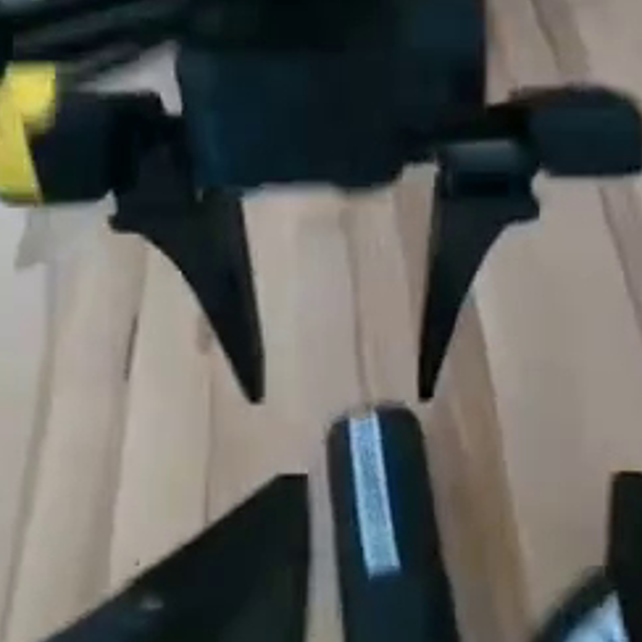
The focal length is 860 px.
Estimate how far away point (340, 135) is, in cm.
23.3
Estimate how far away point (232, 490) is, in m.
0.383
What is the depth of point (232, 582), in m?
0.074
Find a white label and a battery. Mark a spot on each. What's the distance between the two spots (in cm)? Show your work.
White label: pixel (377, 538), depth ~ 32.6 cm
Battery: pixel (395, 585), depth ~ 31.4 cm
Gap across the image ~ 1.7 cm
Depth gap = 32.6 - 31.4 = 1.2 cm
Total distance = sqrt(gap across the image**2 + depth gap**2) = sqrt(1.7**2 + 1.2**2) = 2.1 cm
